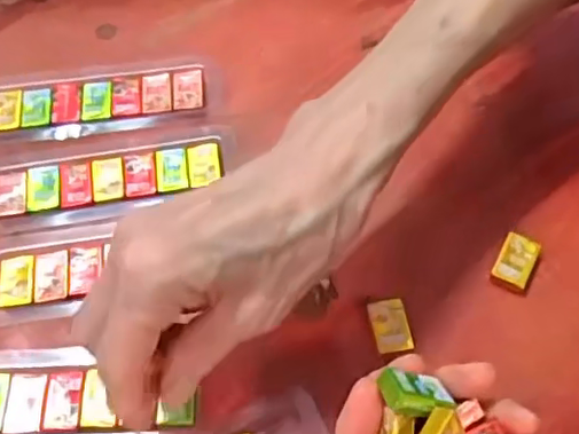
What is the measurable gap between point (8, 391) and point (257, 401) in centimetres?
11.3

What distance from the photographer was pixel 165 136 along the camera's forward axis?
0.35m

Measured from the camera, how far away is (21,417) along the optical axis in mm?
288

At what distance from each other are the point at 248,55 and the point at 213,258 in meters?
0.21

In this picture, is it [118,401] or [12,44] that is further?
[12,44]

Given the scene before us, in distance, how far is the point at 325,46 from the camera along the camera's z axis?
0.40 metres

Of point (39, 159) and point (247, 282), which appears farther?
point (39, 159)

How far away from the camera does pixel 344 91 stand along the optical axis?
0.821ft

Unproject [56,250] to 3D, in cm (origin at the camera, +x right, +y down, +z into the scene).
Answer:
(-11.7, 1.7, 32.5)

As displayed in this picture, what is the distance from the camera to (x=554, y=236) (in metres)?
0.33

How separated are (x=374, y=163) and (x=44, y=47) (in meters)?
0.25

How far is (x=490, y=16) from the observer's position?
25.1 centimetres

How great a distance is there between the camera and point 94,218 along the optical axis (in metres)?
0.33

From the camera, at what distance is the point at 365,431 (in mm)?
242

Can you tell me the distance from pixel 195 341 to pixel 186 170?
0.415ft

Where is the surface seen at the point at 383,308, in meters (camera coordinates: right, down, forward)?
(0.044, 0.043, 0.306)

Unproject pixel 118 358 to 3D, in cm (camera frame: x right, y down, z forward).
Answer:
(-5.9, 4.9, 22.5)

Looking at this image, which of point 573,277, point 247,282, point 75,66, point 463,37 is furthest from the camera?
point 75,66

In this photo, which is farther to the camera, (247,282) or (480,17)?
(480,17)

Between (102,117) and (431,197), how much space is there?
0.605 feet

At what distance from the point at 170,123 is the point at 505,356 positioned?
8.29 inches

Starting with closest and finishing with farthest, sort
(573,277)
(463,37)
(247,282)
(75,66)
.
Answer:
(247,282)
(463,37)
(573,277)
(75,66)

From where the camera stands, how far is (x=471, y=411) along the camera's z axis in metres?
0.25
